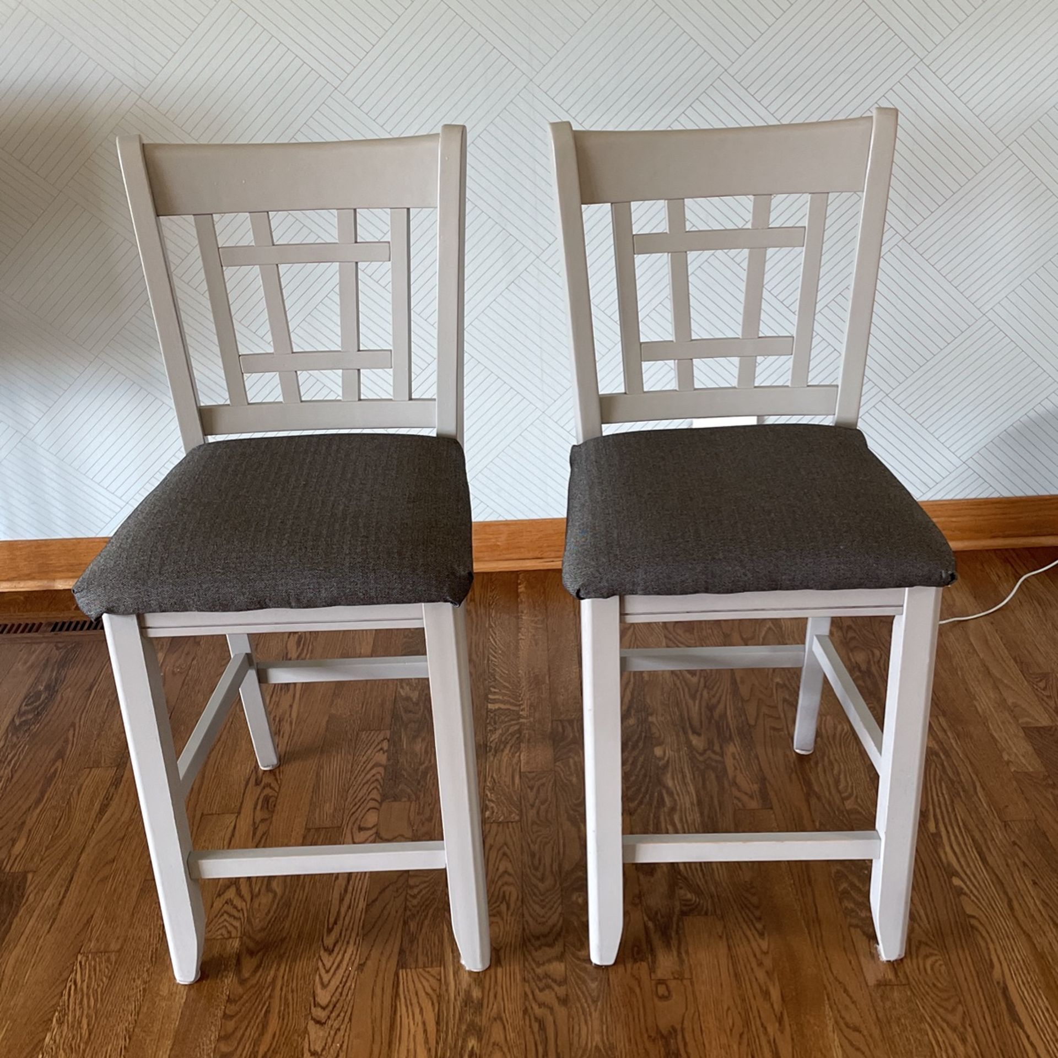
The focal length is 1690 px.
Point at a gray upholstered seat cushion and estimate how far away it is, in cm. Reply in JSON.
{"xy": [743, 513], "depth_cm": 202.0}
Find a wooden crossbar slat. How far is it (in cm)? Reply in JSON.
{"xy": [750, 847], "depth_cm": 210.9}
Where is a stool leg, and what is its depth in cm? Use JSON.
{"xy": [902, 766], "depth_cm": 206.6}
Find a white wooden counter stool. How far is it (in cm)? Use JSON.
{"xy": [741, 490], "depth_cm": 207.2}
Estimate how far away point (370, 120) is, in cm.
281.4
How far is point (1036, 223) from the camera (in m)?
2.916
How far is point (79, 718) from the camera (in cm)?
273.9
